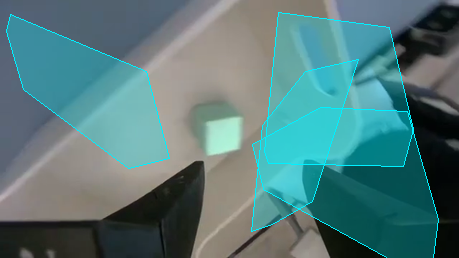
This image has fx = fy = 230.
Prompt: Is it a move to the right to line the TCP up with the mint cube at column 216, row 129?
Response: nope

